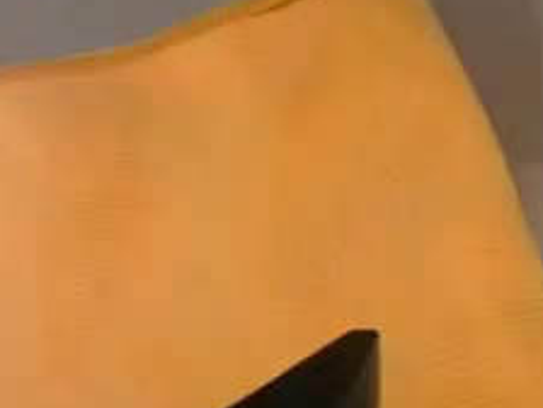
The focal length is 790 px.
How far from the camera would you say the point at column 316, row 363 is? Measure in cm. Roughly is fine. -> roughly 9 centimetres
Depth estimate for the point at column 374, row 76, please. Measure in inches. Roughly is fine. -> roughly 8 inches
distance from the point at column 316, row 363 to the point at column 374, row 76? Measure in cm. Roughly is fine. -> roughly 13 centimetres
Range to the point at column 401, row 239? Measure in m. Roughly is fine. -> roughly 0.19 metres
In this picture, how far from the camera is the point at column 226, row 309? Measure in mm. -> roughly 188 millimetres
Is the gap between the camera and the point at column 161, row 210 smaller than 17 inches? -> yes
